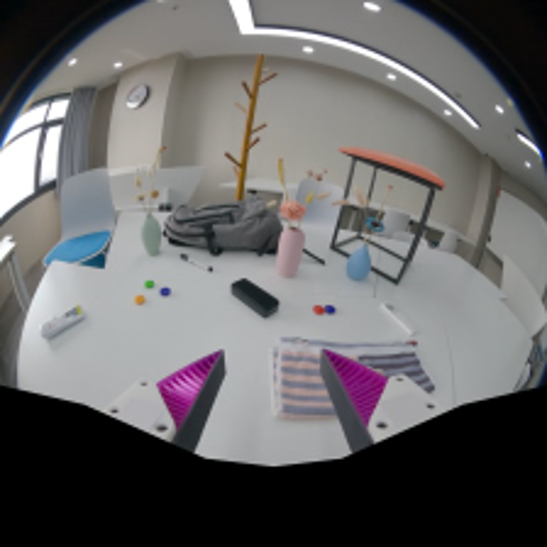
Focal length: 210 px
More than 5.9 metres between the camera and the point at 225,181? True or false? false
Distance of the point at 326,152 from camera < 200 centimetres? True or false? false
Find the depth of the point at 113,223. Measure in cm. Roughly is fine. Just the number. 95
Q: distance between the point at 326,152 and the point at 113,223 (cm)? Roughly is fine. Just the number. 247
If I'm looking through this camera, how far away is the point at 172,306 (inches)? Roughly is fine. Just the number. 19
